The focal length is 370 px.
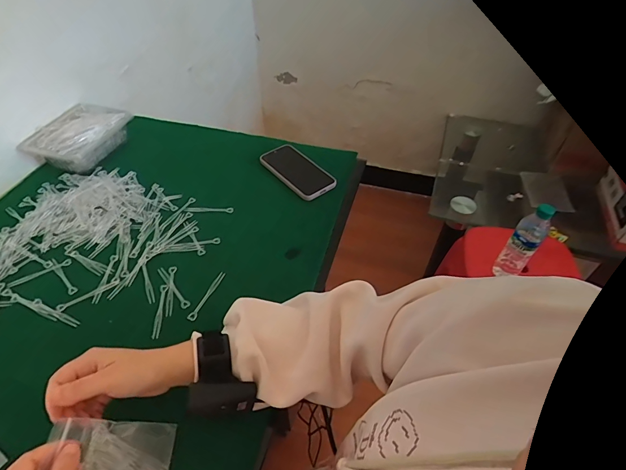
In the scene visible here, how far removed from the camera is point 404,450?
0.29 metres

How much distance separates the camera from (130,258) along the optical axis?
22.99 inches

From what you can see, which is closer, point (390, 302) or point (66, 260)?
point (390, 302)

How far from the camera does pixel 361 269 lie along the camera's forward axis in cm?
150.0

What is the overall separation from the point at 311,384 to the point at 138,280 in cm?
31.5

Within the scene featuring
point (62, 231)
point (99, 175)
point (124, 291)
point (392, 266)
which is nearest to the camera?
point (124, 291)

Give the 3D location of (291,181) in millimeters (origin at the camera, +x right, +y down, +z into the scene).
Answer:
(-40, -99, 693)

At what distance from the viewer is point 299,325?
0.45 metres

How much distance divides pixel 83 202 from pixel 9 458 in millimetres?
395

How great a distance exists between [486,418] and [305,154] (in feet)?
1.91

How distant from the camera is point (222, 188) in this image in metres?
0.67

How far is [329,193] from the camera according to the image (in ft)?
2.22

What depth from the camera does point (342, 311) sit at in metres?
0.44

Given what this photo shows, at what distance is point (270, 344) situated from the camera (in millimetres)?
422

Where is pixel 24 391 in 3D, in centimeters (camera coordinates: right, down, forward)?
(-34.3, 18.6, 44.6)

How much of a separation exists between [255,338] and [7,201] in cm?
56.5

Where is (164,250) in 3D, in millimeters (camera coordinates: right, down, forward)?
(-236, 25, 595)

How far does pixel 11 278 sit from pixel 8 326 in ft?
0.29

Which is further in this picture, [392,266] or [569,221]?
[392,266]

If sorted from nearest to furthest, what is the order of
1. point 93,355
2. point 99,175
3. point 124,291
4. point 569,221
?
point 93,355 < point 124,291 < point 99,175 < point 569,221

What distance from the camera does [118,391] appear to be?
0.37 metres

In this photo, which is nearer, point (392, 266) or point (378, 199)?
point (392, 266)

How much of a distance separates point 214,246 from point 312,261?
0.523 ft
